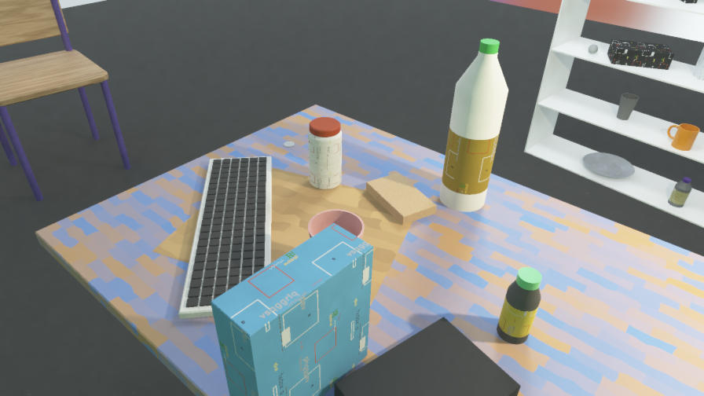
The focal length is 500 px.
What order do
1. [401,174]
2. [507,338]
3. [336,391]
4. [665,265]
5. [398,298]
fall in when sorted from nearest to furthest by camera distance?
[336,391] → [507,338] → [398,298] → [665,265] → [401,174]

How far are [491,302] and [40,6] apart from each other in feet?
7.53

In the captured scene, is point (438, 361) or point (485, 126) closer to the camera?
point (438, 361)

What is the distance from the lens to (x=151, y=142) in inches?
99.72

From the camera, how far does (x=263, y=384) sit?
508 mm

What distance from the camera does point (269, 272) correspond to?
0.53m

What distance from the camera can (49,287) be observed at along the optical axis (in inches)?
66.95

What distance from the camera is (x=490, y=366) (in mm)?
632

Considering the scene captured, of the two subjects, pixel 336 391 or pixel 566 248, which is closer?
pixel 336 391

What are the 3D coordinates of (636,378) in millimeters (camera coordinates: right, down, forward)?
(375, 237, 655)

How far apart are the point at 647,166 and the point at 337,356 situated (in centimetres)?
237.3

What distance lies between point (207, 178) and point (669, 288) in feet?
2.76

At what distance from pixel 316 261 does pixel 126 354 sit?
1.20 m

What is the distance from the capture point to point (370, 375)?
2.026 ft

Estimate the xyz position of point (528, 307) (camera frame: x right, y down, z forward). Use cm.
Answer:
(23.1, 14.4, 65.3)

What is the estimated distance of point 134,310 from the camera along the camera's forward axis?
732mm

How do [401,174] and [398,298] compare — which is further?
[401,174]

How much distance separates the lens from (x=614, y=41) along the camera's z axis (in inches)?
83.57

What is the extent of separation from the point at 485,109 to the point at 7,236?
6.281 feet

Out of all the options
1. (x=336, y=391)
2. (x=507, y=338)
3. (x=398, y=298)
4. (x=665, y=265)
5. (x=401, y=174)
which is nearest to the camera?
(x=336, y=391)

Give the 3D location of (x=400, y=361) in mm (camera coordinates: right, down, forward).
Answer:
(62, 209, 635)

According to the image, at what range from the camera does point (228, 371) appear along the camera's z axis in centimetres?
54.5

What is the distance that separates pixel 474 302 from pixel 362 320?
222mm
